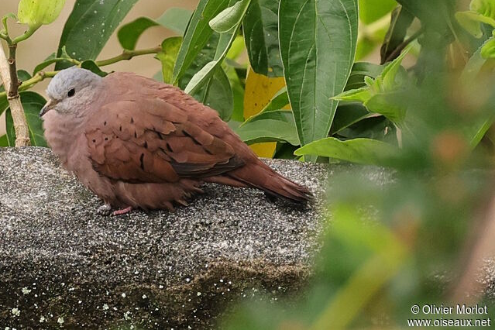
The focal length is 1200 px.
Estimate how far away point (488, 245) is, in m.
0.33
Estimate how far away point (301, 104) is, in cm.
63.0
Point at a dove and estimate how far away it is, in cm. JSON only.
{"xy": [149, 143], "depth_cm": 62.2}
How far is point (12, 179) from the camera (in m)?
0.66
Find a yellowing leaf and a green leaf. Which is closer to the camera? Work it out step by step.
Yellowing leaf: at (258, 103), depth ≈ 82.9 cm
Green leaf: at (316, 25), depth ≈ 63.1 cm
Compare the depths: 63.1 < 82.9
Answer: green leaf
